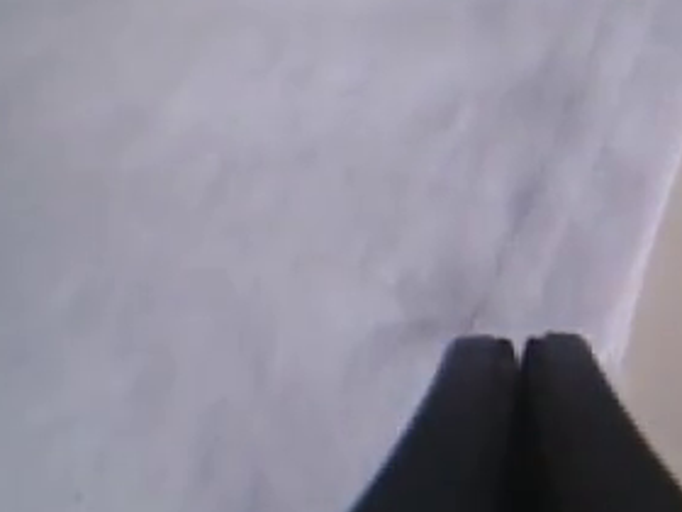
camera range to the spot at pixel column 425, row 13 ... 194 mm
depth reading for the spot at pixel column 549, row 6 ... 194 mm
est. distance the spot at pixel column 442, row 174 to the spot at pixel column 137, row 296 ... 50 mm
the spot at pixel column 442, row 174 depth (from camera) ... 193 mm
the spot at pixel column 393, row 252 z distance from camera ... 193 mm
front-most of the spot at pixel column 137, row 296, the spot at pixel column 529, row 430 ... The spot at pixel column 529, row 430
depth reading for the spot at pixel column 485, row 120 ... 193 mm
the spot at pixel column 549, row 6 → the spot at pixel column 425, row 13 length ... 21 mm
